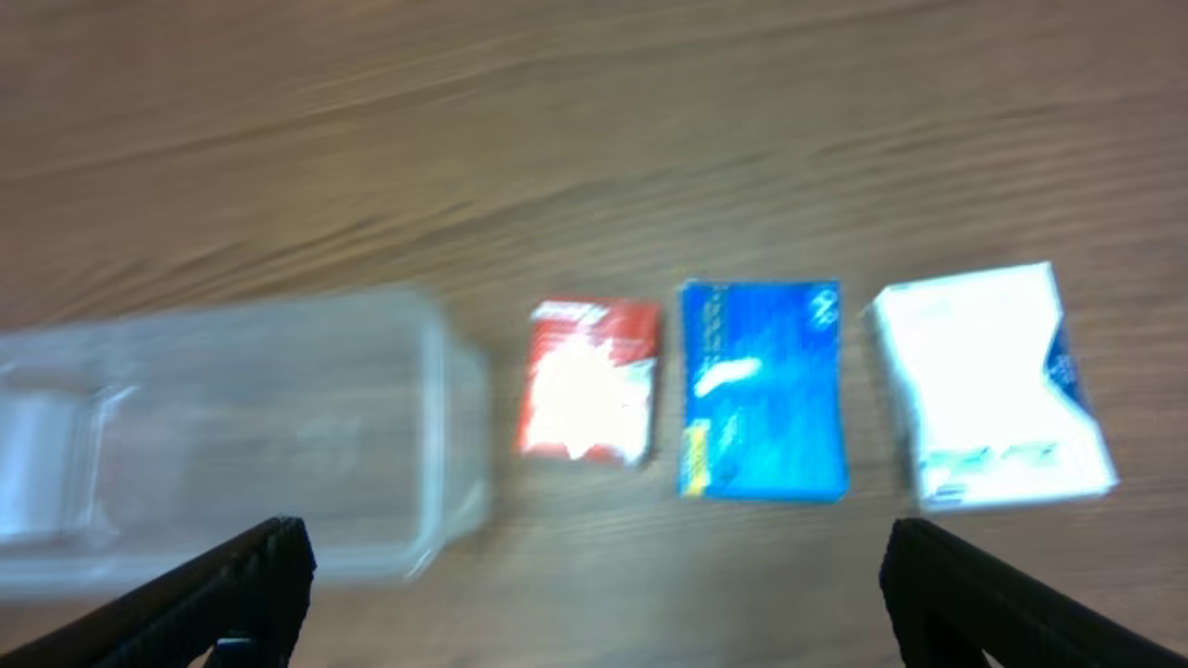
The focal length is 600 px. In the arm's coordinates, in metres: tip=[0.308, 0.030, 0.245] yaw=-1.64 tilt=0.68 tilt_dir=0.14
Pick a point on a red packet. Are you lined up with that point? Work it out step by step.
Red packet: at (591, 360)
Spot straight below the gripper: (666, 497)
Gap right in the image ≈ -0.038 m
Gap up in the image ≈ 0.075 m
Image right, in the arm's axes = (cos(yaw), sin(yaw)) = (cos(-1.64), sin(-1.64)) = (-0.069, -0.998)
Image up, in the arm's axes = (-sin(yaw), cos(yaw)) = (0.998, -0.069)
Move = gap right · image right + gap up · image up = -0.038 · (-0.069, -0.998) + 0.075 · (0.998, -0.069) = (0.077, 0.033) m
New position = tip + move = (0.308, 0.030) + (0.077, 0.033) = (0.385, 0.063) m
Length of the move = √(0.077² + 0.033²) = 0.084 m
Lined up (within 0.02 m)? 0.084 ≥ 0.02, so no
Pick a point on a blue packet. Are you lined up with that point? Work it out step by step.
Blue packet: at (765, 451)
Spot straight below the gripper: (666, 497)
Gap right in the image ≈ 0.051 m
Gap up in the image ≈ 0.024 m
Image right, in the arm's axes = (cos(yaw), sin(yaw)) = (cos(-1.64), sin(-1.64)) = (-0.069, -0.998)
Image up, in the arm's axes = (-sin(yaw), cos(yaw)) = (0.998, -0.069)
Move = gap right · image right + gap up · image up = 0.051 · (-0.069, -0.998) + 0.024 · (0.998, -0.069) = (0.020, -0.053) m
New position = tip + move = (0.308, 0.030) + (0.020, -0.053) = (0.328, -0.023) m
Length of the move = √(0.020² + (-0.053)²) = 0.057 m
Lined up (within 0.02 m)? 0.057 ≥ 0.02, so no
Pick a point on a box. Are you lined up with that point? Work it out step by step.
Box: at (995, 425)
Spot straight below the gripper: (666, 497)
Gap right in the image ≈ 0.157 m
Gap up in the image ≈ 0.035 m
Image right, in the arm's axes = (cos(yaw), sin(yaw)) = (cos(-1.64), sin(-1.64)) = (-0.069, -0.998)
Image up, in the arm's axes = (-sin(yaw), cos(yaw)) = (0.998, -0.069)
Move = gap right · image right + gap up · image up = 0.157 · (-0.069, -0.998) + 0.035 · (0.998, -0.069) = (0.024, -0.159) m
New position = tip + move = (0.308, 0.030) + (0.024, -0.159) = (0.332, -0.129) m
Length of the move = √(0.024² + (-0.159)²) = 0.161 m
Lined up (within 0.02 m)? 0.161 ≥ 0.02, so no
